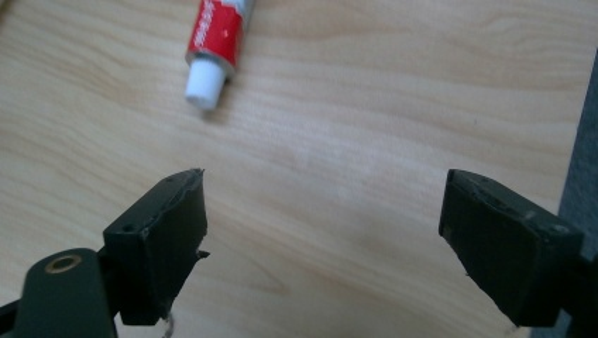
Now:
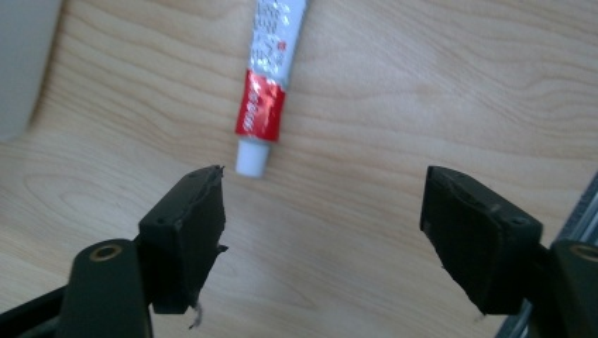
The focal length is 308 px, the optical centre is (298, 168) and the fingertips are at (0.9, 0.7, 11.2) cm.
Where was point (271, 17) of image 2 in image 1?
out of view
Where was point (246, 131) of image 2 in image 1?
[196, 47]
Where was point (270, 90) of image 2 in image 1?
[224, 10]
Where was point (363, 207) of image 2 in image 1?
[335, 151]
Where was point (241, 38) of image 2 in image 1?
out of view
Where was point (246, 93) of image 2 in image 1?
[199, 14]
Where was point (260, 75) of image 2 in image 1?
out of view
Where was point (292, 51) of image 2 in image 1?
out of view
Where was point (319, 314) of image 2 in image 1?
[290, 301]
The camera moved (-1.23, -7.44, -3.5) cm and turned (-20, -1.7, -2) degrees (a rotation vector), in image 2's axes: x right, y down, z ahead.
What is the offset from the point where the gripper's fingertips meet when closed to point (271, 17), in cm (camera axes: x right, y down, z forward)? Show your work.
In image 1: out of view, so can't triangulate
Estimated depth ≈ 13.2 cm
Right of the camera = (x − centre x) × depth / focal length = (271 − 298) × 13.2 / 308 = -1.2 cm
Down from the camera = (y − centre y) × depth / focal length = (17 − 168) × 13.2 / 308 = -6.5 cm
Offset = (right, down, depth) − fingertips = (-1.2, -6.5, 13.2) − (0.9, 0.7, 11.2) = (-2.1, -7.2, 2.0) cm
Between the fingers? no
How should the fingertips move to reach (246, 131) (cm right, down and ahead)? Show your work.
In image 1: (196, 47)
Lens distortion: small
Without the rotation = (196, 47) rotated by (20, 1.7, 2) degrees = (190, -106)
Disparity in y = -106 − 131 = -237 px
Pixels from centre = -106 − 168 = -274 px
Depth = (focal length × move down − pixels from centre × move ahead) / disparity = (308 × (-7.44) − (-274) × (-3.5)) / (-237) = (-2291.52 − 959) / (-237) = -3250.52 / (-237) = 13.7 cm
Right of the camera = (x − centre x) × depth / focal length = (246 − 298) × 13.7 / 308 = -2.3 cm
Down from the camera = (y − centre y) × depth / focal length = (131 − 168) × 13.7 / 308 = -1.6 cm
Offset = (right, down, depth) − fingertips = (-2.3, -1.6, 13.7) − (0.9, 0.7, 11.2) = (-3.2, -2.3, 2.5) cm
Between the fingers? no
